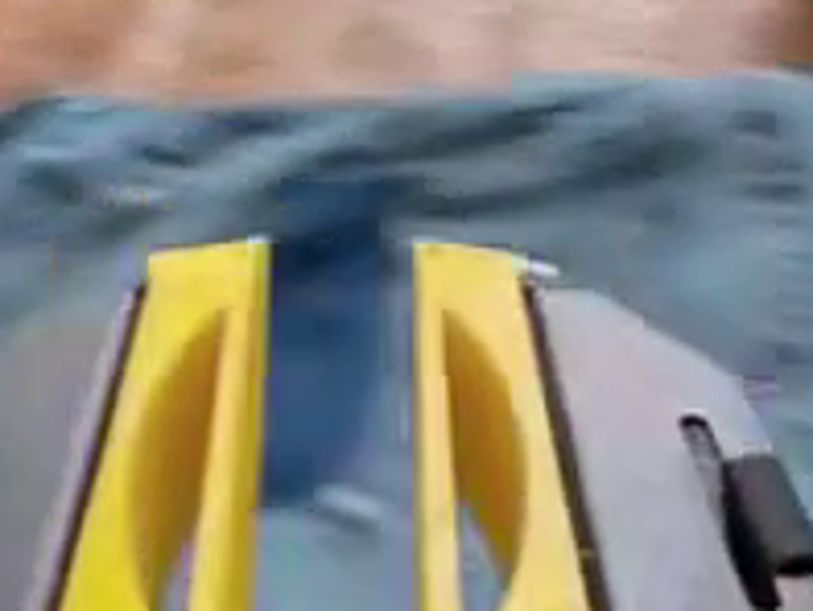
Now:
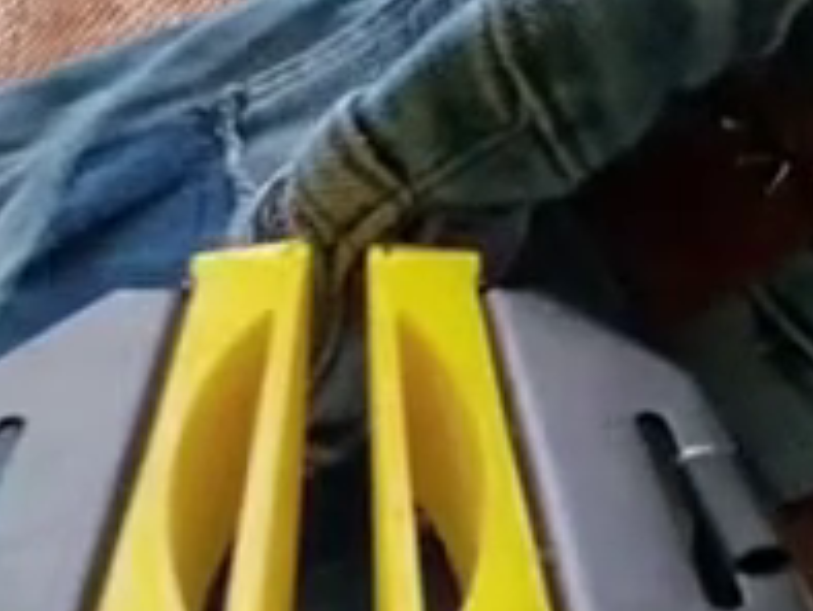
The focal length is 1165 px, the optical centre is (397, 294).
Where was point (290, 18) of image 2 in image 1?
[487, 121]
